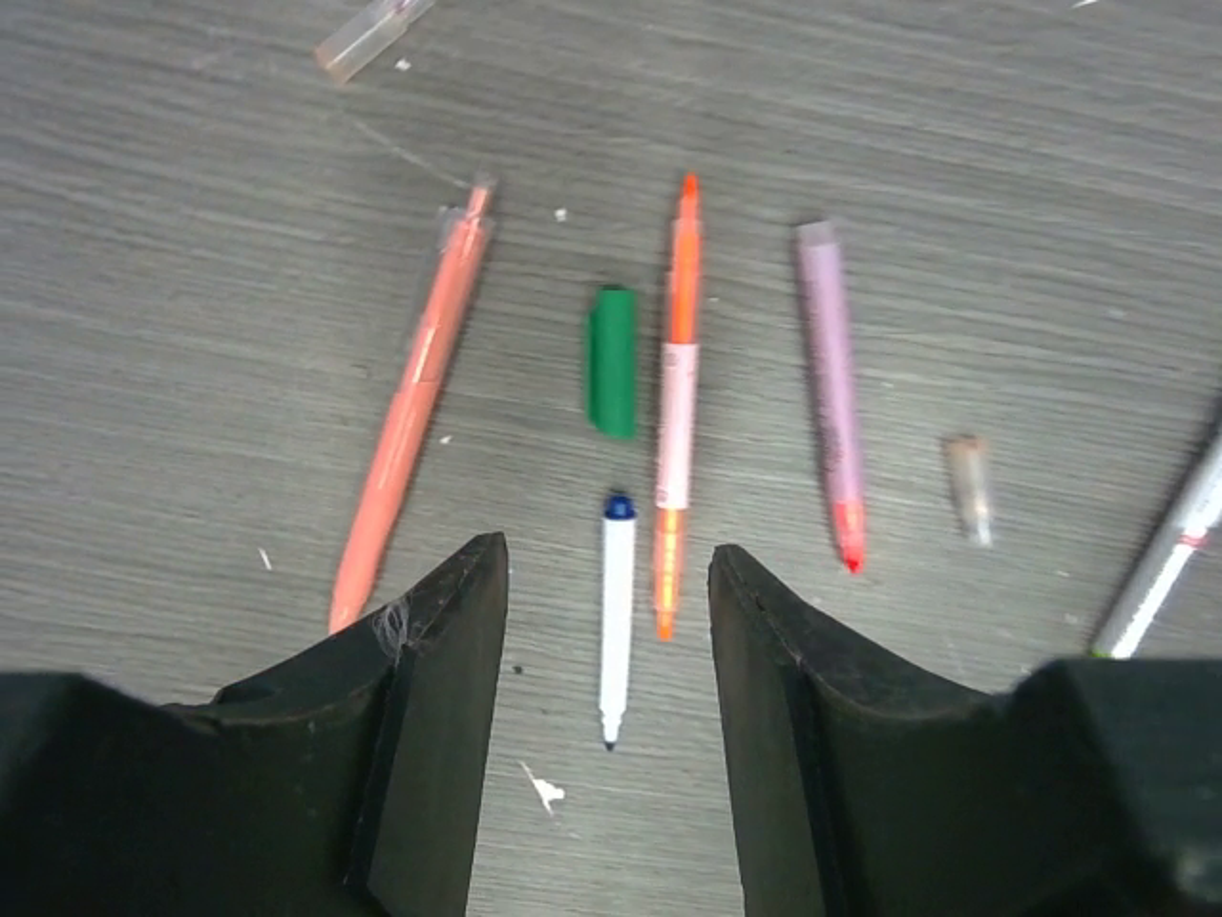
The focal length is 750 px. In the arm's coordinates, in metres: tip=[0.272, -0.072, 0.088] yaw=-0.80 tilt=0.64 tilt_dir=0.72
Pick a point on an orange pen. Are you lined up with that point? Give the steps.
Orange pen: pixel (673, 402)
Going straight down, the gripper lands at: (593, 457)
Error right in the image ≈ 0.022 m
Error up in the image ≈ 0.017 m
Image right, in the arm's axes = (cos(yaw), sin(yaw)) = (cos(-0.80), sin(-0.80)) = (0.697, -0.717)
Image up, in the arm's axes = (-sin(yaw), cos(yaw)) = (0.717, 0.697)
Move = error right · image right + error up · image up = 0.022 · (0.697, -0.717) + 0.017 · (0.717, 0.697) = (0.028, -0.004) m
Target = tip + move = (0.272, -0.072) + (0.028, -0.004) = (0.300, -0.076) m
Distance to move = √(0.028² + (-0.004)²) = 0.028 m
Lined up (within 0.02 m)? 0.028 ≥ 0.02, so no
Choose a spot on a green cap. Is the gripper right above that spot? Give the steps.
Green cap: pixel (611, 362)
Going straight down, the gripper lands at: (593, 457)
Error right in the image ≈ 0.005 m
Error up in the image ≈ 0.029 m
Image right, in the arm's axes = (cos(yaw), sin(yaw)) = (cos(-0.80), sin(-0.80)) = (0.697, -0.717)
Image up, in the arm's axes = (-sin(yaw), cos(yaw)) = (0.717, 0.697)
Move = error right · image right + error up · image up = 0.005 · (0.697, -0.717) + 0.029 · (0.717, 0.697) = (0.024, 0.017) m
Target = tip + move = (0.272, -0.072) + (0.024, 0.017) = (0.296, -0.055) m
Distance to move = √(0.024² + 0.017²) = 0.029 m
Lined up (within 0.02 m)? 0.029 ≥ 0.02, so no
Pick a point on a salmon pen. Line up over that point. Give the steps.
Salmon pen: pixel (405, 449)
Going straight down, the gripper lands at: (593, 457)
Error right in the image ≈ -0.054 m
Error up in the image ≈ 0.003 m
Image right, in the arm's axes = (cos(yaw), sin(yaw)) = (cos(-0.80), sin(-0.80)) = (0.697, -0.717)
Image up, in the arm's axes = (-sin(yaw), cos(yaw)) = (0.717, 0.697)
Move = error right · image right + error up · image up = -0.054 · (0.697, -0.717) + 0.003 · (0.717, 0.697) = (-0.035, 0.041) m
Target = tip + move = (0.272, -0.072) + (-0.035, 0.041) = (0.237, -0.031) m
Distance to move = √((-0.035)² + 0.041²) = 0.054 m
Already lined up (within 0.02 m)? 0.054 ≥ 0.02, so no
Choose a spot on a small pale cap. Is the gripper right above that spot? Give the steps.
Small pale cap: pixel (972, 488)
Going straight down, the gripper lands at: (593, 457)
Error right in the image ≈ 0.115 m
Error up in the image ≈ -0.008 m
Image right, in the arm's axes = (cos(yaw), sin(yaw)) = (cos(-0.80), sin(-0.80)) = (0.697, -0.717)
Image up, in the arm's axes = (-sin(yaw), cos(yaw)) = (0.717, 0.697)
Move = error right · image right + error up · image up = 0.115 · (0.697, -0.717) + (-0.008) · (0.717, 0.697) = (0.074, -0.088) m
Target = tip + move = (0.272, -0.072) + (0.074, -0.088) = (0.346, -0.160) m
Distance to move = √(0.074² + (-0.088)²) = 0.115 m
Lined up (within 0.02 m)? 0.115 ≥ 0.02, so no
